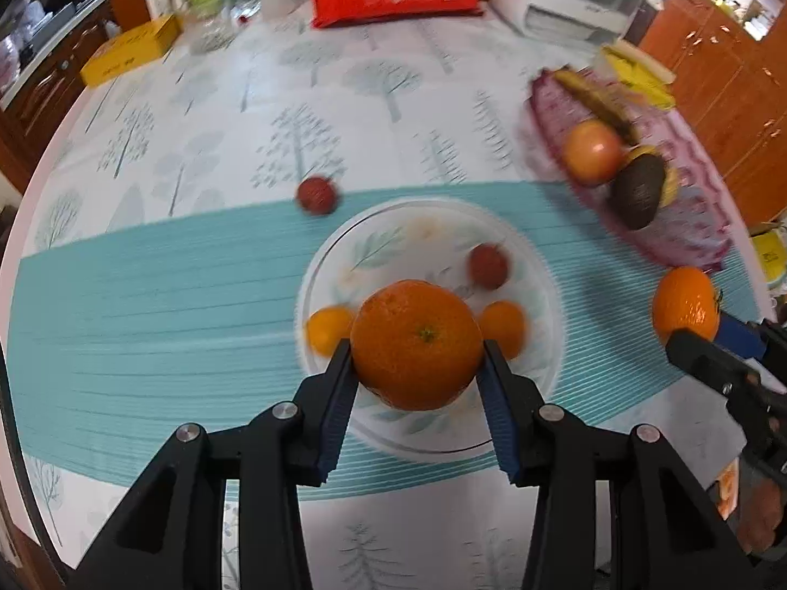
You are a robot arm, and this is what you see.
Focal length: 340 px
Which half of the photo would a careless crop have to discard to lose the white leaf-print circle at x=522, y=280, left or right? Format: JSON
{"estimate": "right"}
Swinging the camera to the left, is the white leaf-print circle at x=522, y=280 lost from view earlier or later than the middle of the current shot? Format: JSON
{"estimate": "earlier"}
